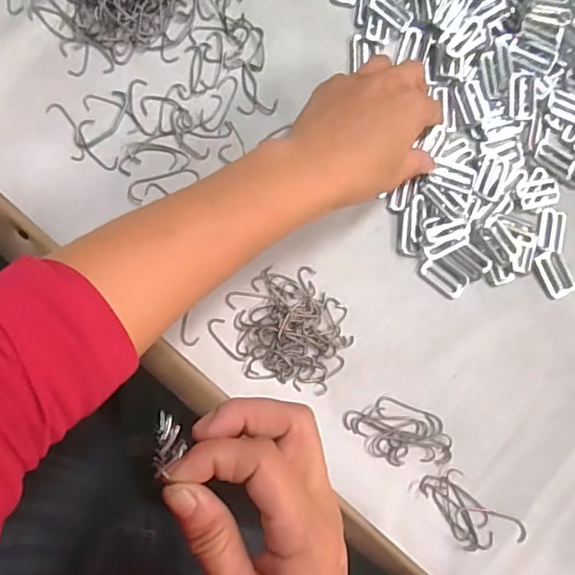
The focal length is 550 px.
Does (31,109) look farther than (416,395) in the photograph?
No

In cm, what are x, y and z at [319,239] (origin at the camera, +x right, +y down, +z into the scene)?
(2.0, -3.3, 37.6)

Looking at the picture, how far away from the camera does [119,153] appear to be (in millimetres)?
352

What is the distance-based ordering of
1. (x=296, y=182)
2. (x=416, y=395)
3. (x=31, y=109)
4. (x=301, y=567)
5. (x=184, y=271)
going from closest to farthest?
(x=301, y=567) < (x=184, y=271) < (x=296, y=182) < (x=31, y=109) < (x=416, y=395)

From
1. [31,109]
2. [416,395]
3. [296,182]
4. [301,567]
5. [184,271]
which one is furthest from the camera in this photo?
[416,395]

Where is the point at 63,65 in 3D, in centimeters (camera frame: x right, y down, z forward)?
(-15.0, -14.7, 35.0)

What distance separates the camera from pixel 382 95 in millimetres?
310

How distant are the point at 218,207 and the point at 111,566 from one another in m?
0.252

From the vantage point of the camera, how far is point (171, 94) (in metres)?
0.363

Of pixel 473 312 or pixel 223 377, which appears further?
pixel 473 312

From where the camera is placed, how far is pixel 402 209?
385 mm

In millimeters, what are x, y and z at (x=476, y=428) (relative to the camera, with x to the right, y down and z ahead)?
(127, 97, 388)

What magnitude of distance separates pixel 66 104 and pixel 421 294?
0.271 metres

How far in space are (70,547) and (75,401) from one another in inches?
7.65

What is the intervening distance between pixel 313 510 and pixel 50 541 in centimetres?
23.8

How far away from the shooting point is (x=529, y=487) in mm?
389

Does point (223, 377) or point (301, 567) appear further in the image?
point (223, 377)

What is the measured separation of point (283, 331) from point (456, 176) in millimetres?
162

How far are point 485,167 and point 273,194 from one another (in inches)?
7.76

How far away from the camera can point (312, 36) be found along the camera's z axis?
389 mm

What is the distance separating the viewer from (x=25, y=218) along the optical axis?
33.7cm

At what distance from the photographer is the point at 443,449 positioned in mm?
378

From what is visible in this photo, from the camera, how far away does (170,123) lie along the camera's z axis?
0.361 meters
